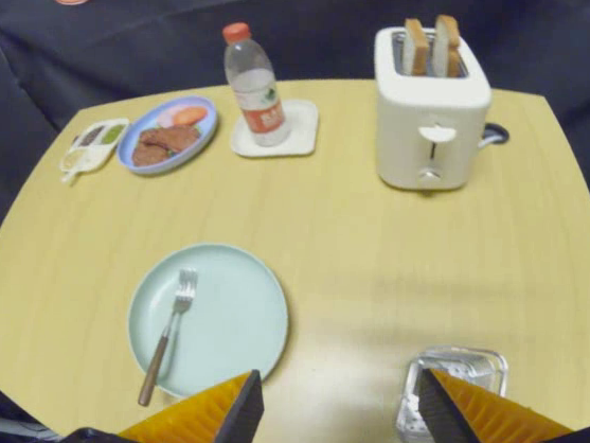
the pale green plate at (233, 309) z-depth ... 38 centimetres
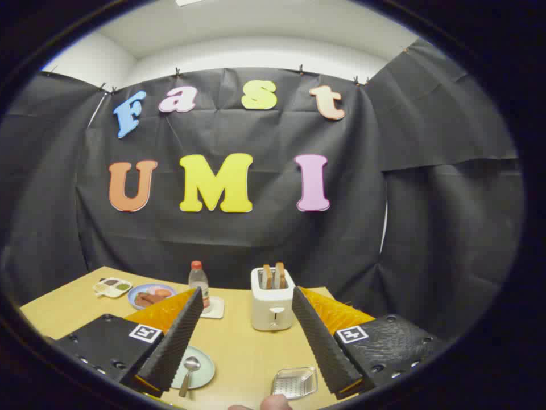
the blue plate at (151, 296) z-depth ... 47 centimetres
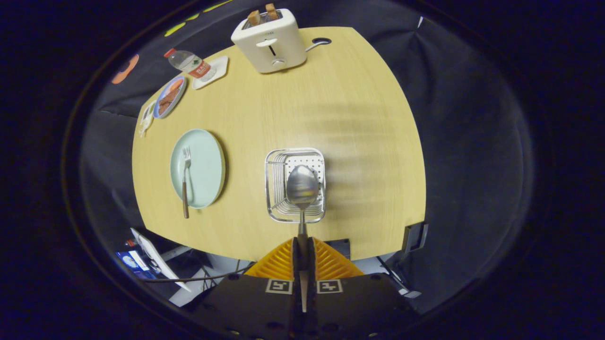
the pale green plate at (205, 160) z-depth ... 30 centimetres
